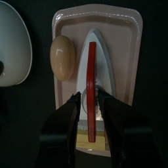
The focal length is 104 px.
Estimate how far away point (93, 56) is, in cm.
13.9
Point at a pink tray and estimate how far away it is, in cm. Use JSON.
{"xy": [124, 39], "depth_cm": 17.3}
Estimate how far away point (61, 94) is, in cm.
21.8
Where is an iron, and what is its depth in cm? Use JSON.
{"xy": [92, 79], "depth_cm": 12.3}
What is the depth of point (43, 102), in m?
0.240
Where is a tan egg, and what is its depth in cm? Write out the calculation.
Position in the image: (62, 58)
Edge pixels: (50, 58), (75, 58)
Size in pixels = 75 - 50 = 25 px
Actual size ≈ 4.2 cm
Distance = focal length * actual size / size in pixels = 104 * 4.2 / 25 = 17.5 cm
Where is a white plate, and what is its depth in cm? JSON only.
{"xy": [13, 46], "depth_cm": 17.2}
